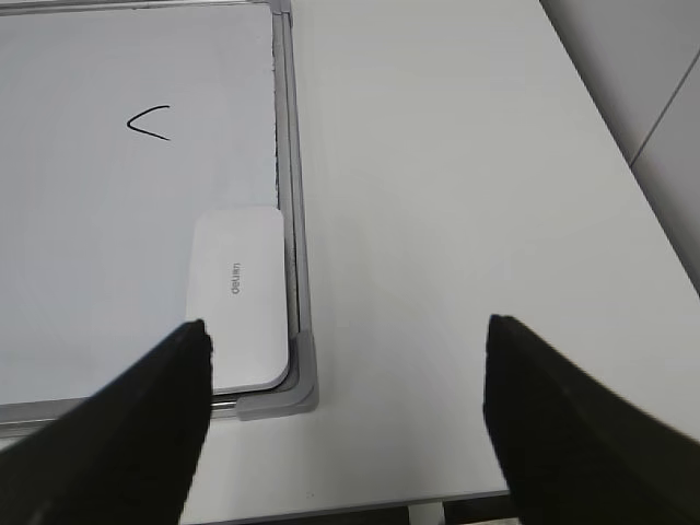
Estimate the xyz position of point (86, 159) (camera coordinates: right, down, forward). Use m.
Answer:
(-0.213, -0.067, 0.433)

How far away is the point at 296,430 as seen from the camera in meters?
0.316

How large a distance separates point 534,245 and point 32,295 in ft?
1.142

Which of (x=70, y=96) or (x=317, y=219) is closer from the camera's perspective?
(x=317, y=219)

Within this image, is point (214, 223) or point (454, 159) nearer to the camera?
point (214, 223)

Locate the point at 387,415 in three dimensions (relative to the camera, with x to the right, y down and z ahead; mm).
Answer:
(21, 103, 321)

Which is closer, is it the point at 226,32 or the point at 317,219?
the point at 317,219

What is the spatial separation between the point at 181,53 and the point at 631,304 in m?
0.441

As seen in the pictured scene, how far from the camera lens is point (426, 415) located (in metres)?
0.321

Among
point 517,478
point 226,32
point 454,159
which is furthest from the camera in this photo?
point 226,32

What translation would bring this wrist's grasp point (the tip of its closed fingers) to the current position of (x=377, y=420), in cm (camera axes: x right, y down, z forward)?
(1.6, 8.0, 19.8)

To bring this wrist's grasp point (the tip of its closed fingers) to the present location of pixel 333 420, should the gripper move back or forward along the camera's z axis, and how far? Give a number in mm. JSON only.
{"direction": "forward", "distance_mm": 198}

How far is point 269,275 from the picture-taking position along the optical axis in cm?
34.4

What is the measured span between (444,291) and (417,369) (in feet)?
0.198

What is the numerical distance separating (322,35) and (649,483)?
1.752 feet

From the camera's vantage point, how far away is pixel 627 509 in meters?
0.065

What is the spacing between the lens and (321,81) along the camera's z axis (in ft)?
1.635

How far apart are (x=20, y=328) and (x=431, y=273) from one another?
0.272m

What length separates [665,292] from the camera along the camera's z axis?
369mm

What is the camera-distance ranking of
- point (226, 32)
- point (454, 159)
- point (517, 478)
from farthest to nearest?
point (226, 32), point (454, 159), point (517, 478)

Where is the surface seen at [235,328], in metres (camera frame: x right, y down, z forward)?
(-0.070, 0.052, 0.322)

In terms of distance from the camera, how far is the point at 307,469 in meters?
0.303

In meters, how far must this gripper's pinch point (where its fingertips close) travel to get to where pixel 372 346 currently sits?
0.229

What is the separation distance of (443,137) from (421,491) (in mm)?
280

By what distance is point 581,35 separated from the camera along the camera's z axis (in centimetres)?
52.3

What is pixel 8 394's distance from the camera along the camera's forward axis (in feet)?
1.050

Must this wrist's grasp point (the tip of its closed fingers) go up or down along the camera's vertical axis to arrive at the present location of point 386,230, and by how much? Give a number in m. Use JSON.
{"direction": "up", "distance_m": 0.035}
